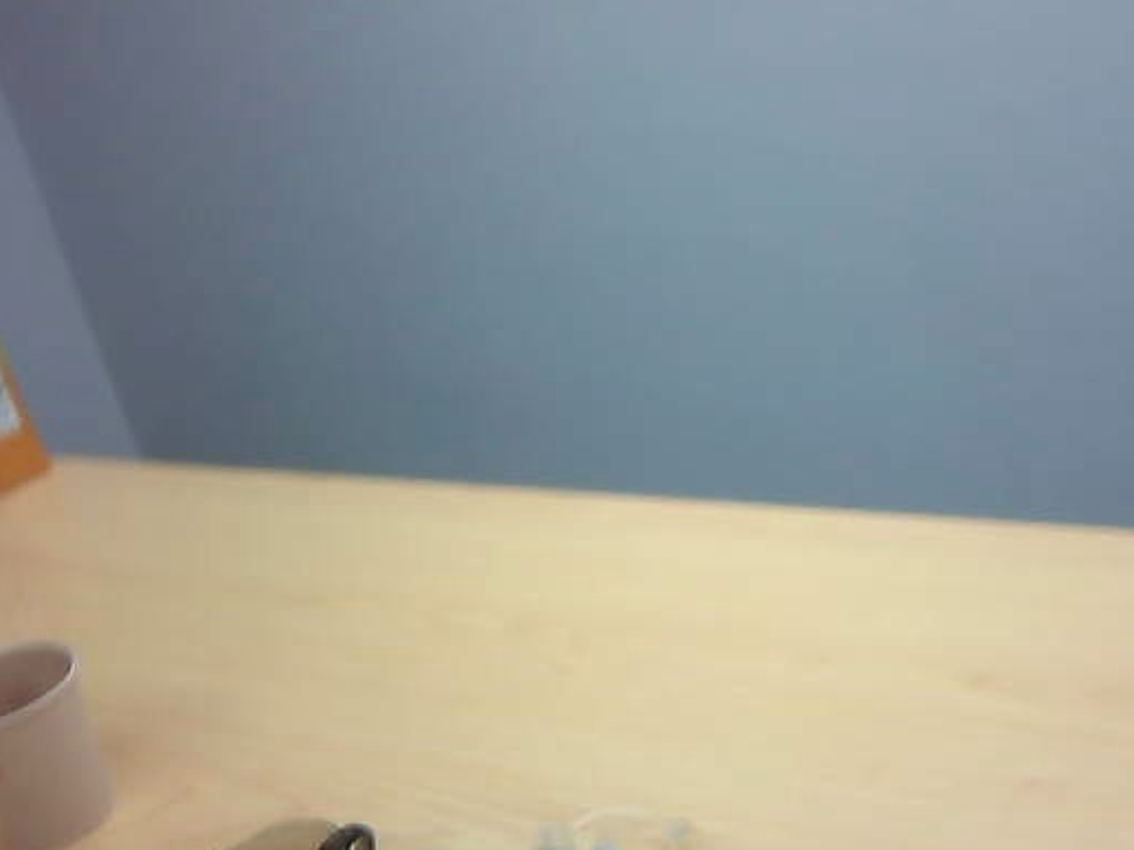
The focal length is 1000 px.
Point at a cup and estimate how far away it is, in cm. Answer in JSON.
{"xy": [34, 767], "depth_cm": 51.3}
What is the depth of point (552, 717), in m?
0.604
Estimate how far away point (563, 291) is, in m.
1.301
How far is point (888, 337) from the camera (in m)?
1.160
